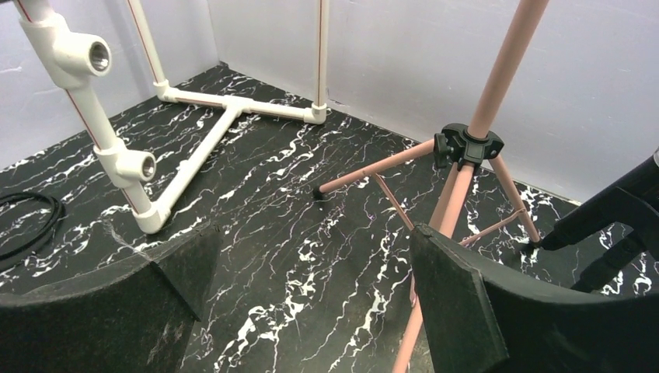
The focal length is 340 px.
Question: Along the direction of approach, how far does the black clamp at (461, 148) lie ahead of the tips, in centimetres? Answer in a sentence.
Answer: Along where the gripper points, the separation between its tips and the black clamp at (461, 148) is 15.8 centimetres.

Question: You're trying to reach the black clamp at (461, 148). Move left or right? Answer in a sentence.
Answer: The lateral correction needed for the black clamp at (461, 148) is to the right.

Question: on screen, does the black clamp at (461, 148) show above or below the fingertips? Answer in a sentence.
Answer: In the frame, the black clamp at (461, 148) is above the fingertips.

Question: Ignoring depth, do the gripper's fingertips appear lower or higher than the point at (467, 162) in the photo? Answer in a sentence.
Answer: The gripper's fingertips are lower in the photo.

